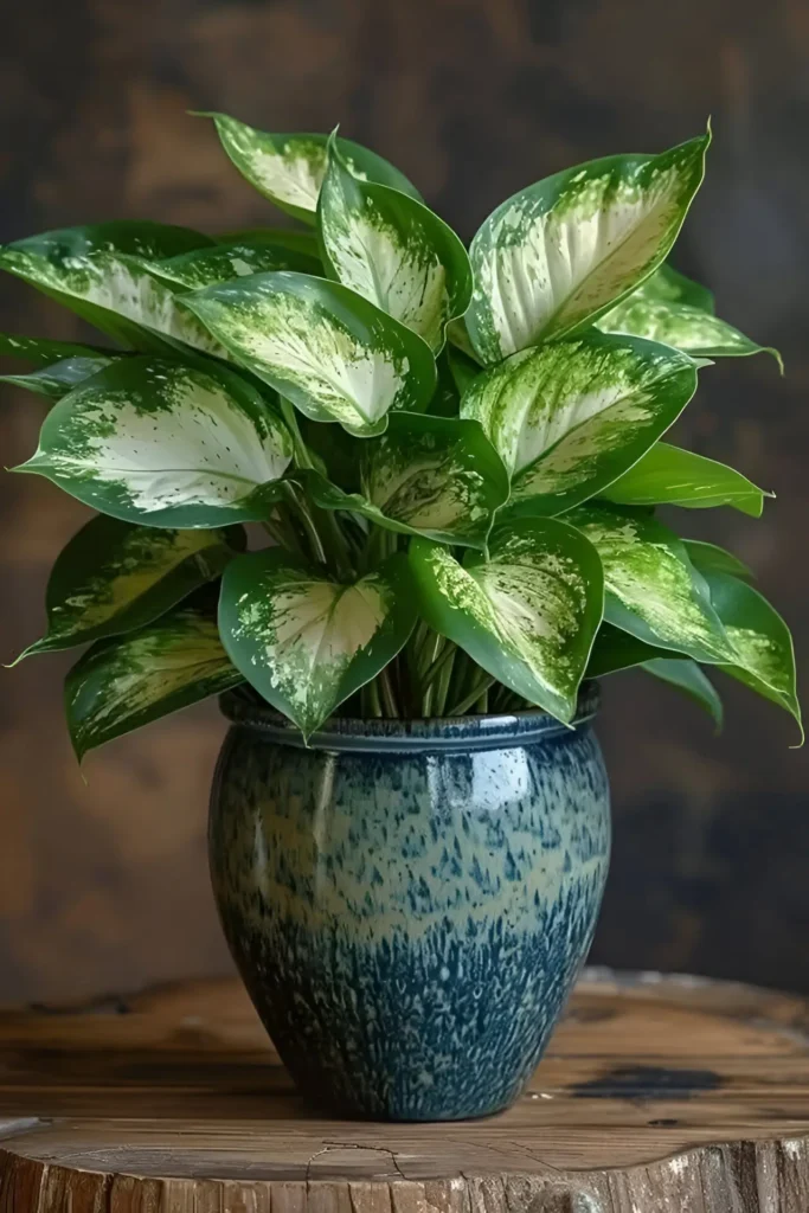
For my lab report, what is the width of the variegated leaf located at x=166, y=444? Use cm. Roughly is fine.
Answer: 7 cm, roughly.
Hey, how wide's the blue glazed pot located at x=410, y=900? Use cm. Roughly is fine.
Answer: Just about 18 cm.
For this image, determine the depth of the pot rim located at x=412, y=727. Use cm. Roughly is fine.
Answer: Maybe 109 cm.
